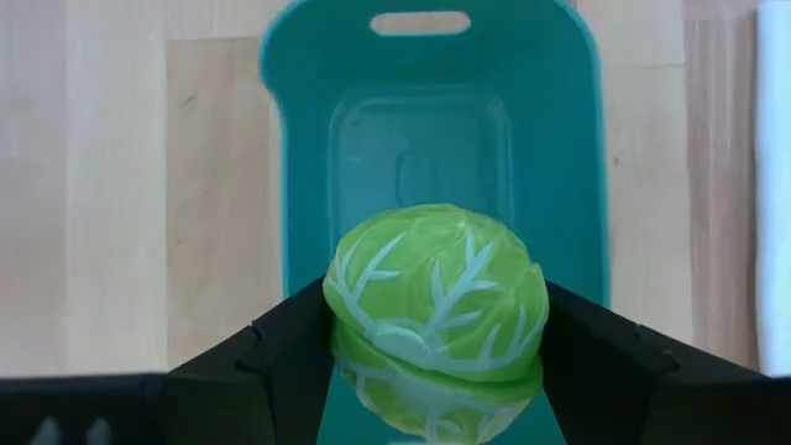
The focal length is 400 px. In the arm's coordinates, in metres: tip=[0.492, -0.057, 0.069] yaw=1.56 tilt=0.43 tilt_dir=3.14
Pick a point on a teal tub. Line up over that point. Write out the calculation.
Teal tub: pixel (435, 118)
Spot straight below the gripper: (435, 296)
Error right in the picture ≈ 0.005 m
Error up in the picture ≈ 0.072 m
Picture right, in the arm's axes = (cos(yaw), sin(yaw)) = (cos(1.56), sin(1.56)) = (0.011, 1.000)
Picture up, in the arm's axes = (-sin(yaw), cos(yaw)) = (-1.000, 0.011)
Move = error right × picture right + error up × picture up = 0.005 × (0.011, 1.000) + 0.072 × (-1.000, 0.011) = (-0.072, 0.006) m
Target = tip + move = (0.492, -0.057) + (-0.072, 0.006) = (0.420, -0.051) m
Length of the move = √((-0.072)² + 0.006²) = 0.072 m
Lined up already (within 0.02 m)? 0.072 ≥ 0.02, so no
